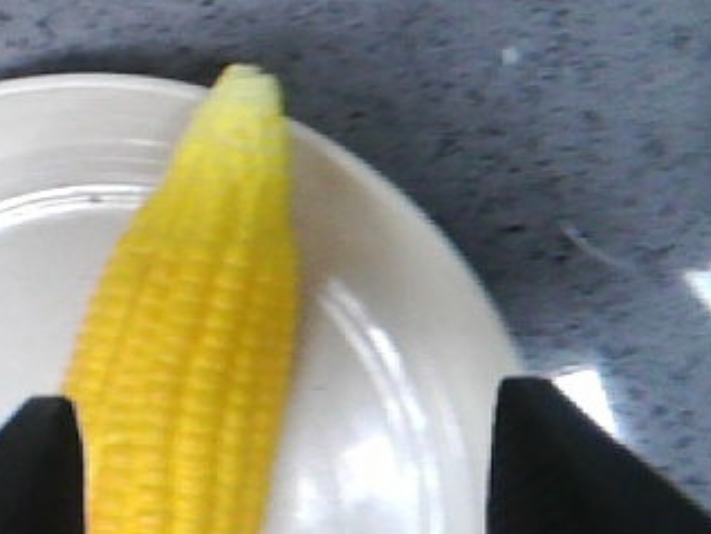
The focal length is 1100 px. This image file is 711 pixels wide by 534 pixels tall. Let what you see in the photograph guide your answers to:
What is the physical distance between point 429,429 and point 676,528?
0.16 m

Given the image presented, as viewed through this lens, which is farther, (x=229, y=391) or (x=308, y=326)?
(x=308, y=326)

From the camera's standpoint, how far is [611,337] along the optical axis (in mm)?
261

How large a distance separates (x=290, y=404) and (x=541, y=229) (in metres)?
0.07

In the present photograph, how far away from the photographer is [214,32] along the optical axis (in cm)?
25.7

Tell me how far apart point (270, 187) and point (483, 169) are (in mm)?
65

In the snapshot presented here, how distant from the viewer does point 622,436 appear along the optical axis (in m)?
0.26

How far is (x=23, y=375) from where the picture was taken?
0.823 ft

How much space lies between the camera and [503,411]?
116mm

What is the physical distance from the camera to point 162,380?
20.6 cm

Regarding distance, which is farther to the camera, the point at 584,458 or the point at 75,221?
the point at 75,221

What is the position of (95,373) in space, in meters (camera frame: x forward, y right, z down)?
(0.210, -0.050, 0.020)

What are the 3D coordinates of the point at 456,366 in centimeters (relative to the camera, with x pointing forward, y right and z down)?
(23.9, 2.1, 2.1)

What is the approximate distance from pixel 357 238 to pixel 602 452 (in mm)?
138

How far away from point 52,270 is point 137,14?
0.208ft

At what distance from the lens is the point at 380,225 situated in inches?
9.15

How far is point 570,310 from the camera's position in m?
0.26

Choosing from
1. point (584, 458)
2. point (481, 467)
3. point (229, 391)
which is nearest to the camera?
point (584, 458)

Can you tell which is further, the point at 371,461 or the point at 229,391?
the point at 371,461

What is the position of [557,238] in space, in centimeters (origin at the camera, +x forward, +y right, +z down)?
(26.0, 4.6, -0.7)

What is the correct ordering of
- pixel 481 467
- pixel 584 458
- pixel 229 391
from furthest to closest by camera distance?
pixel 481 467
pixel 229 391
pixel 584 458

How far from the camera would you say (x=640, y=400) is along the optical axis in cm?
26.1

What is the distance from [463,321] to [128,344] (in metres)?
0.07
